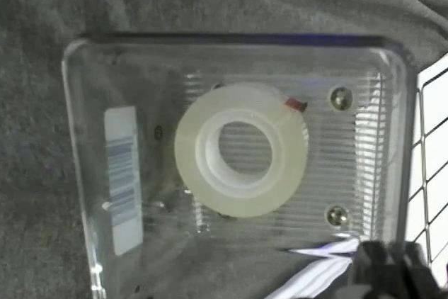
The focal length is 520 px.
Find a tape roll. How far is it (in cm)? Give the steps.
Position in the image: (288, 170)
Opposite edges: (174, 144), (307, 156)
Size in the image = √((307 - 174)² + (156 - 144)²) = 134 px
True size ≈ 6.1 cm
Depth = focal length · true size / size in the image = 520 · 6.1 / 134 = 23.7 cm
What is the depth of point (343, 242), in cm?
25.6
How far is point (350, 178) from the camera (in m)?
0.24
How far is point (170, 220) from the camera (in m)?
0.26
